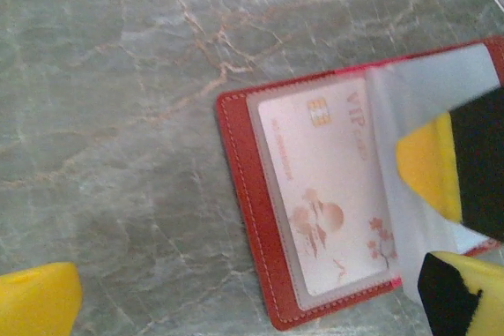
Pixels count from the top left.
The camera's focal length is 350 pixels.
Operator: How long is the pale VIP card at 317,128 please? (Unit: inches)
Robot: About 3.6 in
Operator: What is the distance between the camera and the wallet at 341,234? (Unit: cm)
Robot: About 15.9 cm
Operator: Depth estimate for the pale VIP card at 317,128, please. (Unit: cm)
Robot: About 16.3 cm
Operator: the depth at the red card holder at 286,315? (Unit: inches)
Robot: About 5.9 in
